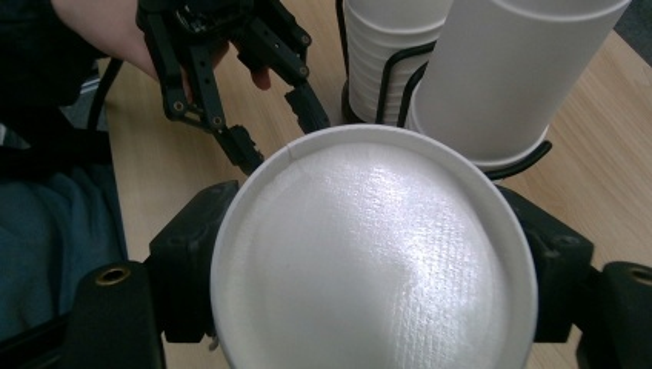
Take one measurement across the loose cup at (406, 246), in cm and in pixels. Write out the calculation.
Physical span: about 6.7 cm
Opposite edges: (214, 246), (528, 246)
Span in pixels = 528 - 214 = 314 px
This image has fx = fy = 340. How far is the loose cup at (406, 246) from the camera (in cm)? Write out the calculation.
Distance from the camera = focal length * physical span / span in pixels = 340 * 6.7 / 314 = 7.3 cm
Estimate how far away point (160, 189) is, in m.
0.362
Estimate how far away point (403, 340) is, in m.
0.068
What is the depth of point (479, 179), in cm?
7.7
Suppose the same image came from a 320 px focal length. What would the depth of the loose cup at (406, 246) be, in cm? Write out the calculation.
Distance from the camera = focal length * physical span / span in pixels = 320 * 6.7 / 314 = 6.8 cm
